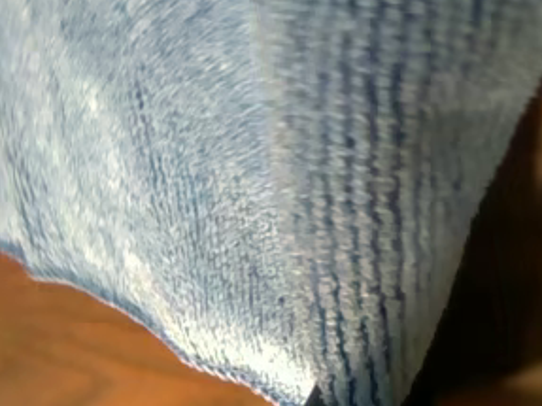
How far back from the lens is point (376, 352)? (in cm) Around 8.0 centimetres
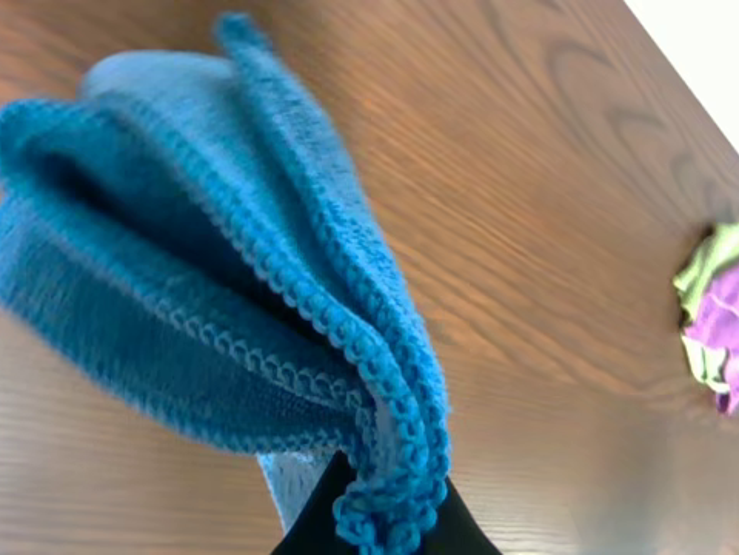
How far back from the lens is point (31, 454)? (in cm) Around 21.3 centimetres
